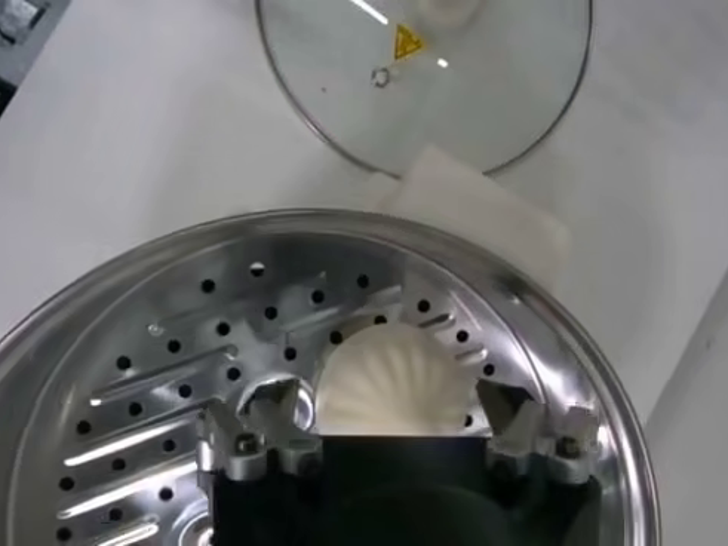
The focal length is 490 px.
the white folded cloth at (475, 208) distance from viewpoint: 21.2 centimetres.
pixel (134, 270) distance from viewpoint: 17.4 centimetres.
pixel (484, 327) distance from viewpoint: 26.3 centimetres.
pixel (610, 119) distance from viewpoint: 43.7 centimetres.
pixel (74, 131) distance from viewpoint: 36.0 centimetres.
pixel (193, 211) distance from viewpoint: 37.7 centimetres.
